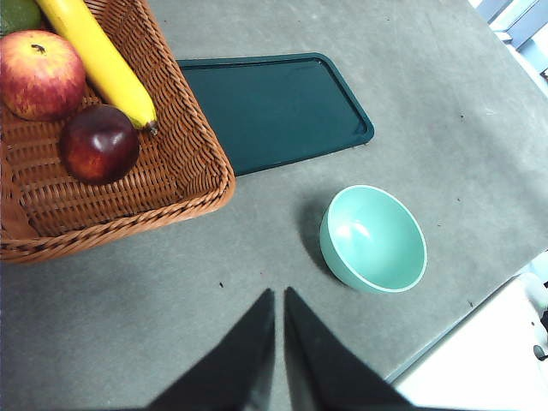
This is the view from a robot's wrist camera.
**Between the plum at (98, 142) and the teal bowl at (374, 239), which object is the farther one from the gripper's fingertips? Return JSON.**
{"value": "teal bowl"}

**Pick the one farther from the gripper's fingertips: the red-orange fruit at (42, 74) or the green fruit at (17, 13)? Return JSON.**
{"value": "green fruit"}

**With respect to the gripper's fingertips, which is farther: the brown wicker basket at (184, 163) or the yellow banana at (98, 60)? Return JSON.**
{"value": "yellow banana"}

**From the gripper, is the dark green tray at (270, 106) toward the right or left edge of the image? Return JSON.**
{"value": "left"}

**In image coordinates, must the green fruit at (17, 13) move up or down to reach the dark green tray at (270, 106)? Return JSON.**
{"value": "down"}

